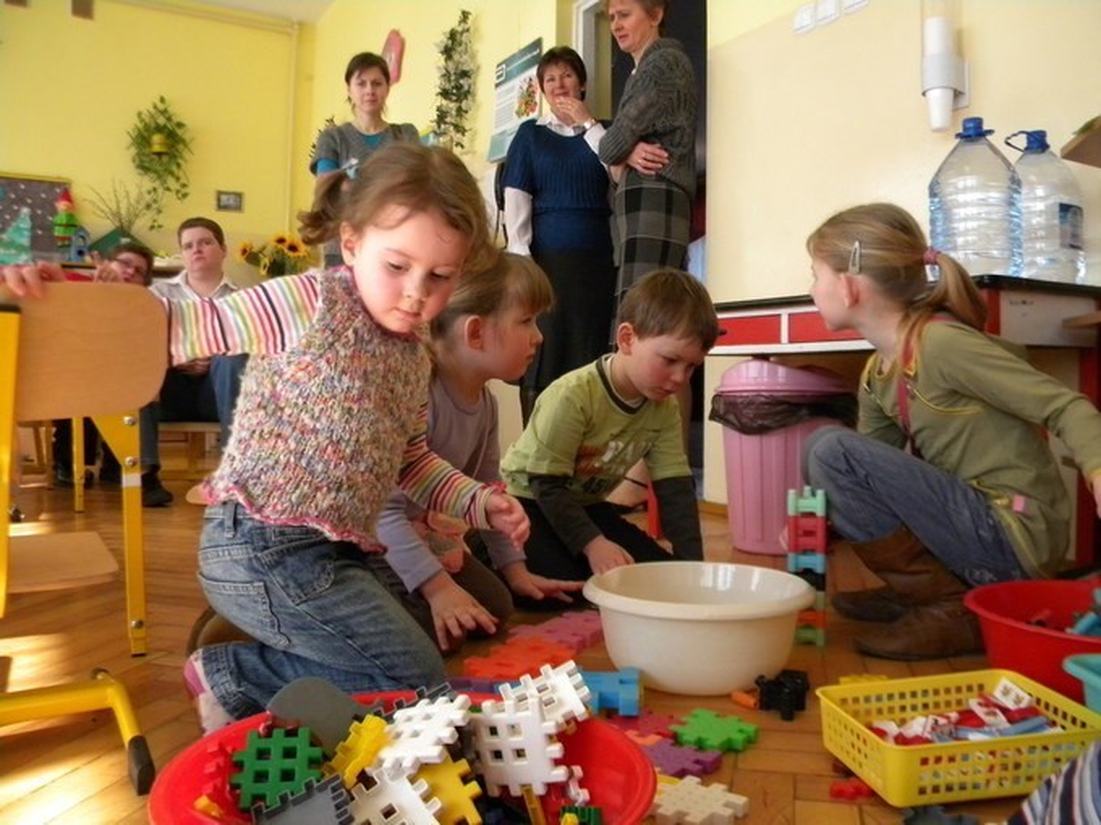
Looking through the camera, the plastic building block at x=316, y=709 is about 4.6 feet away.
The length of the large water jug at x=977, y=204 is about 1.0 feet.
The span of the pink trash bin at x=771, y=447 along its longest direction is 1.4 feet.
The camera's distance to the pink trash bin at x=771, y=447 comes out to 9.8 feet.
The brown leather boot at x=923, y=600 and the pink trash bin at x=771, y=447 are 2.6 feet apart.
